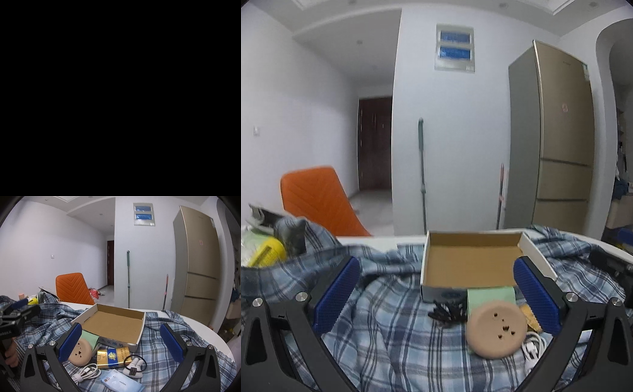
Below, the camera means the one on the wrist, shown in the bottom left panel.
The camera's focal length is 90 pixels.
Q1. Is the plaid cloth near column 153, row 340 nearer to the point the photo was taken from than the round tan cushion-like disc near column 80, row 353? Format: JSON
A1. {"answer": false}

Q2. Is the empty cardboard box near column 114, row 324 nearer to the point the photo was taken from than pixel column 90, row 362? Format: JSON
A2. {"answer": false}

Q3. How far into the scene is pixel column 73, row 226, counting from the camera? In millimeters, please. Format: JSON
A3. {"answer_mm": 1680}

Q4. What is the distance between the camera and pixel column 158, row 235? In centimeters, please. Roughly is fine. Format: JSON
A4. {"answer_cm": 108}

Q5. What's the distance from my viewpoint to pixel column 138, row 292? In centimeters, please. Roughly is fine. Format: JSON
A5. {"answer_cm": 144}

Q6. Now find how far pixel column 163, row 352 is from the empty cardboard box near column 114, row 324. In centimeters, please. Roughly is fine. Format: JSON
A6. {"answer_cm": 22}

